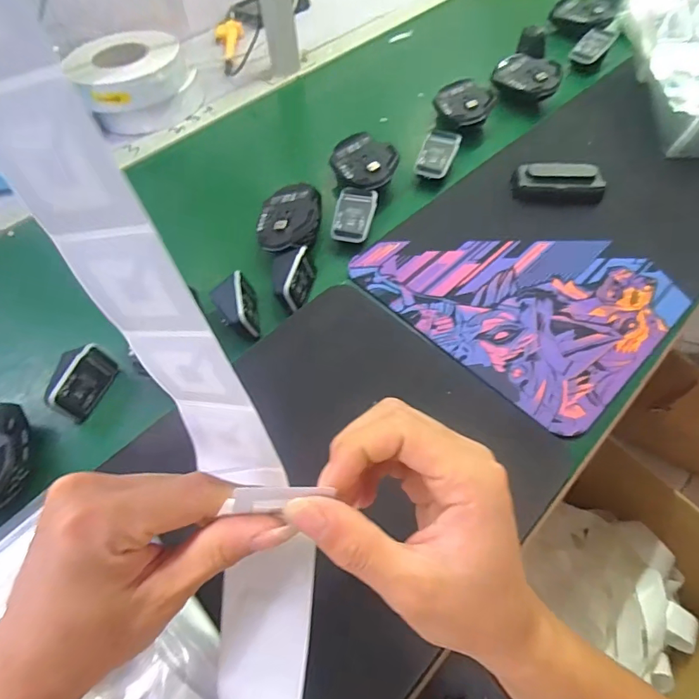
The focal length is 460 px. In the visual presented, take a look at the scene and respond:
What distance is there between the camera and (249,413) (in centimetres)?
19.8

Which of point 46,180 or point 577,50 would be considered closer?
point 46,180

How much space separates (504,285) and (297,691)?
1.362 feet

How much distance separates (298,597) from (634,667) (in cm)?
69.8

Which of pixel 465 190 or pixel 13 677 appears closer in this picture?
pixel 13 677

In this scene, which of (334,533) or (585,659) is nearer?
(334,533)

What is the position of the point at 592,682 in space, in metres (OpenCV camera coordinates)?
(0.116, 0.158, 0.217)

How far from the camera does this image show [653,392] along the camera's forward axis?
2.686ft

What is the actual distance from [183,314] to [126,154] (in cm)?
64.0

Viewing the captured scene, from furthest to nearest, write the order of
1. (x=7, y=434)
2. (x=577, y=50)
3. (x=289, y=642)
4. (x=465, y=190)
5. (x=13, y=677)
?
(x=577, y=50)
(x=465, y=190)
(x=7, y=434)
(x=289, y=642)
(x=13, y=677)

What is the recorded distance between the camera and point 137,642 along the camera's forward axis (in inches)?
7.29

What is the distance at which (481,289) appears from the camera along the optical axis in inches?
19.63

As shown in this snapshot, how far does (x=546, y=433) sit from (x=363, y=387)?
17.0 cm

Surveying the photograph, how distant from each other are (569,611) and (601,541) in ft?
0.470

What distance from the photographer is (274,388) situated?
390mm

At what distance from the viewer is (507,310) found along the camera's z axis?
482 millimetres

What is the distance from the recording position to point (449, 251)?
526 mm

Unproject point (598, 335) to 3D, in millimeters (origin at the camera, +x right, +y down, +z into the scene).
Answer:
(252, -14, 461)

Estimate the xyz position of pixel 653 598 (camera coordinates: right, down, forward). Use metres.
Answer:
(0.454, 0.373, 0.684)

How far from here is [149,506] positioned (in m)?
0.180

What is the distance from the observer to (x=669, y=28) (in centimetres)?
68.6

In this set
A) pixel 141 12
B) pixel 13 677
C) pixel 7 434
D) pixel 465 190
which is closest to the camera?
pixel 13 677

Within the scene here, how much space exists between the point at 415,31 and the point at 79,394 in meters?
0.881
